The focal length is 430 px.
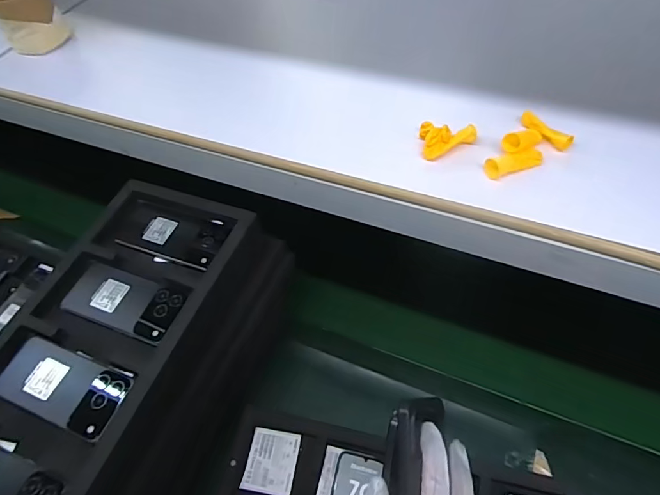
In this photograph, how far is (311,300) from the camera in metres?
0.91

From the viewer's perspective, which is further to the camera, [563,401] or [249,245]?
[563,401]

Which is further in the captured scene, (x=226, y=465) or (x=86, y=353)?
(x=226, y=465)

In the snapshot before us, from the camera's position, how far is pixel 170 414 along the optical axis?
0.54 m

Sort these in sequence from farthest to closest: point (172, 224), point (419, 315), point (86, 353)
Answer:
point (419, 315)
point (172, 224)
point (86, 353)

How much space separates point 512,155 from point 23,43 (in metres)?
0.68

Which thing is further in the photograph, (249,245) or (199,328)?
(249,245)

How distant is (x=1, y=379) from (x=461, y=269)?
0.78 m

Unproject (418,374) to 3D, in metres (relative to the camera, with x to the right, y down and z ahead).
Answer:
(0.177, 0.254, 0.867)

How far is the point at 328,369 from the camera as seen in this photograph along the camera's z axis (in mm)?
789

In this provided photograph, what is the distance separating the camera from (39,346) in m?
0.52

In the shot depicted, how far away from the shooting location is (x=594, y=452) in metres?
0.65

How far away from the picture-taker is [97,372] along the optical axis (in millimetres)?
498

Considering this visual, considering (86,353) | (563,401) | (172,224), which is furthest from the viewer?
(563,401)

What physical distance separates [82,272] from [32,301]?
2.59 inches

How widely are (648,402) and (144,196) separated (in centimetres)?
88.7

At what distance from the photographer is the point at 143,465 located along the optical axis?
51.0 cm

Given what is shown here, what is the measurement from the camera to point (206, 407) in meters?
0.60

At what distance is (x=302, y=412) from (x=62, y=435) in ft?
1.36

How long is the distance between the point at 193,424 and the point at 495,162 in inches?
19.50

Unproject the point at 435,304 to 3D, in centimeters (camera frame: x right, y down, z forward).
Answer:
(22.6, 12.1, 92.6)

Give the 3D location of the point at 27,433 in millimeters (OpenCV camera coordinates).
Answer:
(-330, 203, 470)

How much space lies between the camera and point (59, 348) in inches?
20.50
